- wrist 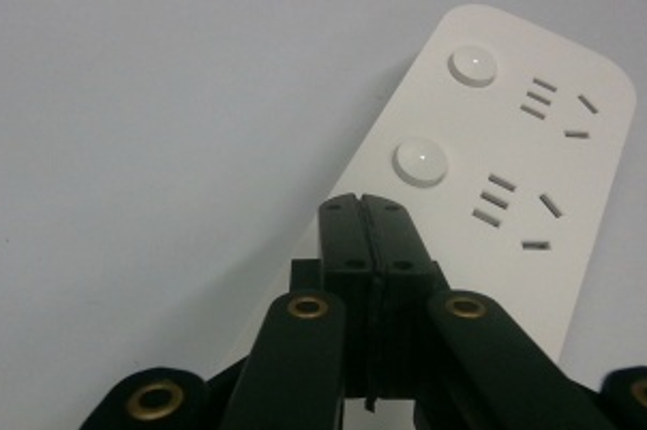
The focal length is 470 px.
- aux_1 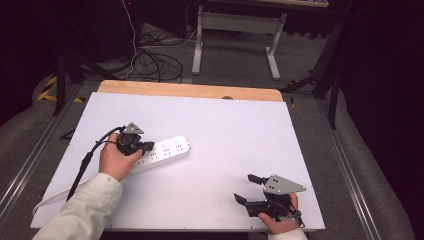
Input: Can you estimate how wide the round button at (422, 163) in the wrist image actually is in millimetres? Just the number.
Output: 15
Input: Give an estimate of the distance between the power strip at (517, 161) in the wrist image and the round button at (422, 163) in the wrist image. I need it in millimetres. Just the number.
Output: 28
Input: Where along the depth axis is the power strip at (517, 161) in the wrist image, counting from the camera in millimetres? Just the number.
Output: 128
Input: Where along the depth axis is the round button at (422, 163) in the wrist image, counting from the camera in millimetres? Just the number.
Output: 123
